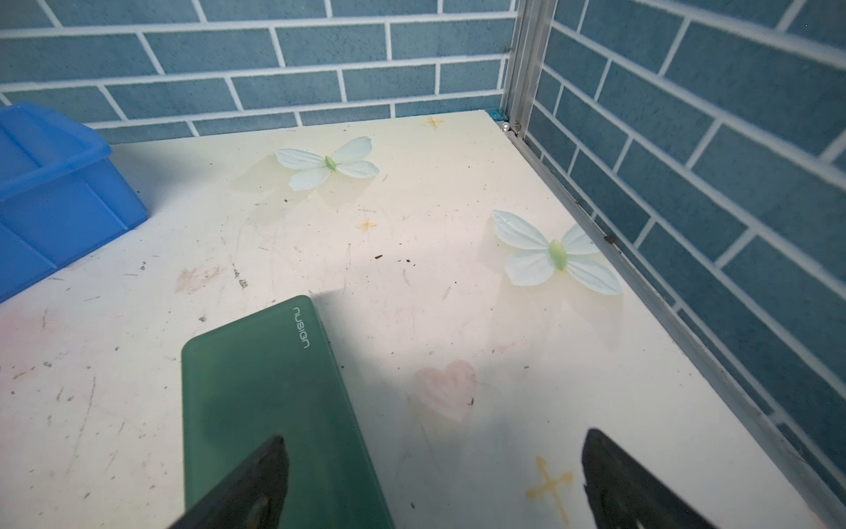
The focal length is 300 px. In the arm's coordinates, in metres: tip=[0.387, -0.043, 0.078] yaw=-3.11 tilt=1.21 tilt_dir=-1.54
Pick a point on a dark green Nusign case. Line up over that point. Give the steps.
Dark green Nusign case: at (265, 389)
Where the gripper would land: (431, 484)
Error right in the image ≈ -0.085 m
Error up in the image ≈ 0.033 m
Image right, in the arm's axes = (cos(yaw), sin(yaw)) = (cos(-3.11), sin(-3.11)) = (-1.000, -0.032)
Image up, in the arm's axes = (-sin(yaw), cos(yaw)) = (0.032, -1.000)
Move = error right × image right + error up × image up = -0.085 × (-1.000, -0.032) + 0.033 × (0.032, -1.000) = (0.086, -0.030) m
New position = tip + move = (0.387, -0.043) + (0.086, -0.030) = (0.473, -0.073) m
Distance to move = √(0.086² + (-0.030)²) = 0.091 m
Lined up before moving (within 0.02 m)? 0.091 ≥ 0.02, so no
